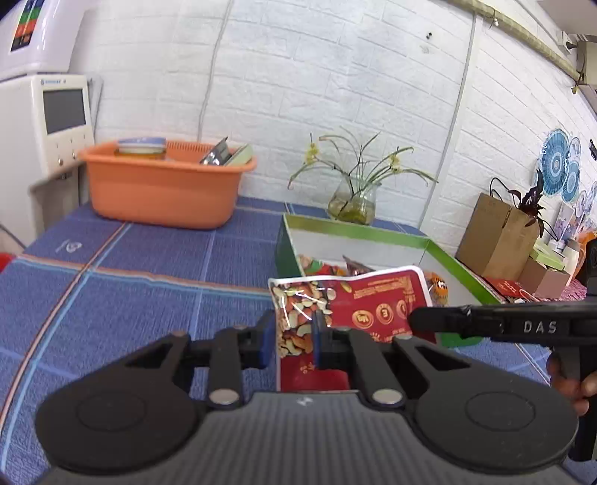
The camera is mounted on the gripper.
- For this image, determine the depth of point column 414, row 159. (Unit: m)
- Around 0.704 m.
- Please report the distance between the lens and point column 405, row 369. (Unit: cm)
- Its depth is about 7.9 cm.
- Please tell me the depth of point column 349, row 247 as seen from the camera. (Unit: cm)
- 44.3 cm.
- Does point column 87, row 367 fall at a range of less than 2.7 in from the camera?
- Nope.
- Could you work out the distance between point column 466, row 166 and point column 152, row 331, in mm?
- Estimated: 886 mm.
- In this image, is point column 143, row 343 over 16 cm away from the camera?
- Yep.
